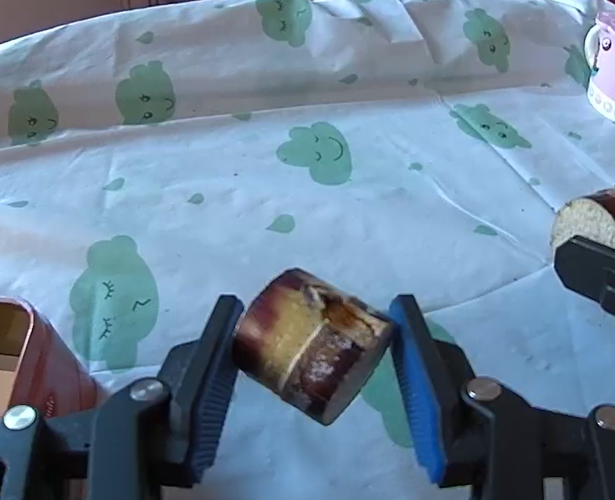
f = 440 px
### Which has the larger distance to the camera, point (261,368) or point (278,149)?
point (278,149)

### What's the spatial distance between point (199,93) and point (576,43)?
about 0.367 m

### Is it more than 0.4 m from the camera to point (199,93)?
nope

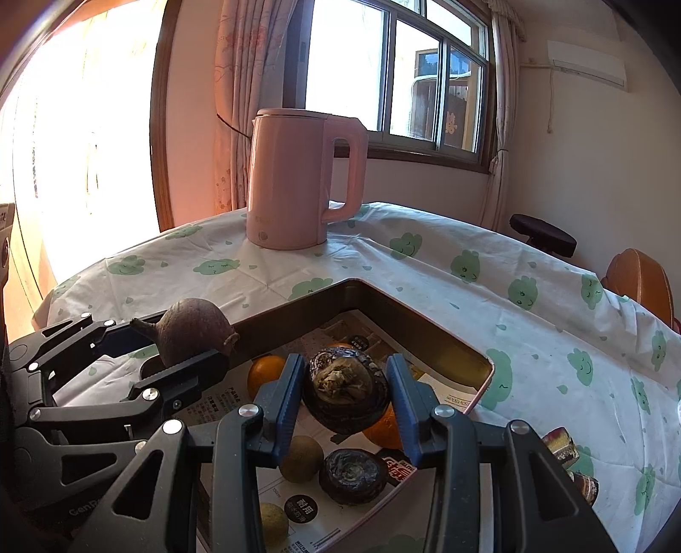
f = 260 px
### Which has the larger distance to the camera, the dark wrinkly fruit @ (346,389) or point (483,94)?
point (483,94)

### What's the spatial distance between point (528,223) and the dark wrinkly fruit @ (346,389)?
about 2.053 m

### Is it more than 0.1 m from the camera to point (456,468)?
nope

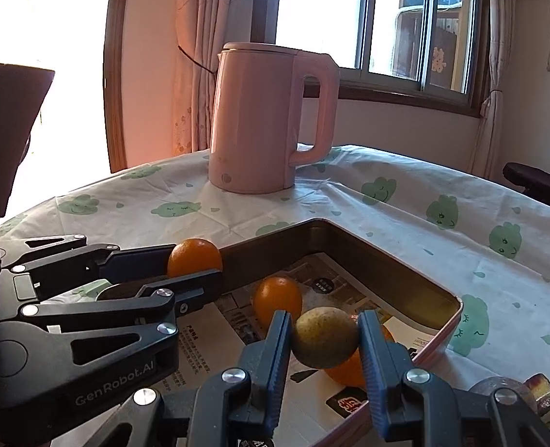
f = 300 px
### Which has the larger distance to the camera, point (353,121) or the brownish fruit @ (326,337)?
point (353,121)

### What's the spatial distance between the brownish fruit @ (326,337) and point (338,51)?
about 1.481 m

### Is it more than 2 m from the camera to point (338,51)?
nope

